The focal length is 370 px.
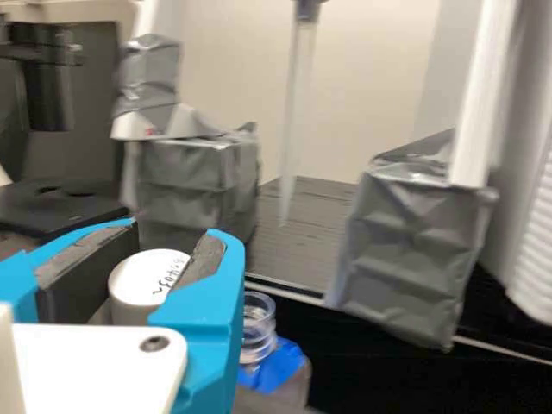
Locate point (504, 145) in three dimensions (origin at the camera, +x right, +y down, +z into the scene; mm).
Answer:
(174, -48, 290)

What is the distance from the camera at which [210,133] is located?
1.254 ft

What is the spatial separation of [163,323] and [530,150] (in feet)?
0.880

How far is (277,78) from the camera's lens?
818 mm

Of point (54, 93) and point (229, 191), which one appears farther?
point (54, 93)

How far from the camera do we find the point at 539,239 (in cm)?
23.1

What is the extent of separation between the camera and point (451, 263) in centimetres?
25.3

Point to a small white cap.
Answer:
[147, 279]

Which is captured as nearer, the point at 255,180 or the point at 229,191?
the point at 229,191

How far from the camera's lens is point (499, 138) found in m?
0.300

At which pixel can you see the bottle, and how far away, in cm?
[259,333], 23.8 cm

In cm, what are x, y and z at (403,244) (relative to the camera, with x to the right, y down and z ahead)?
(8.8, 2.6, 26.2)

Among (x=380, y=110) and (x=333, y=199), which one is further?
(x=380, y=110)

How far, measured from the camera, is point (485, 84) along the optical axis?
0.229 metres

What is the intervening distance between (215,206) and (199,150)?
51 mm

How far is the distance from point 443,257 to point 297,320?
149 millimetres

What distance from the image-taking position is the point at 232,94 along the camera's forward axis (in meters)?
0.865

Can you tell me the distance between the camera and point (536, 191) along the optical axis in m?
0.239

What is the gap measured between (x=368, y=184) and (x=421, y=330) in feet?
0.370
